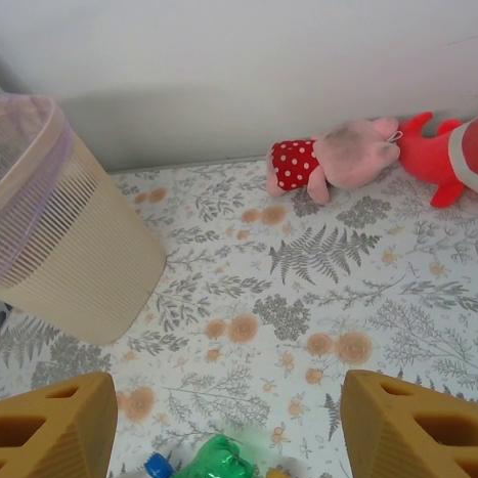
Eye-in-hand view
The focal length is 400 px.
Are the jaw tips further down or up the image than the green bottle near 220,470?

In the image, the jaw tips appear further up.

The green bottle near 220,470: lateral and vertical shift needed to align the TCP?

I'd say 0.6 centimetres to the left and 31.3 centimetres down.

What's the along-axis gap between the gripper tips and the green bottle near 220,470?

That'd be 19.4 centimetres.

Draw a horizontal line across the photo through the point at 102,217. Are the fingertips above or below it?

The fingertips appear below the point at 102,217 in the photo.

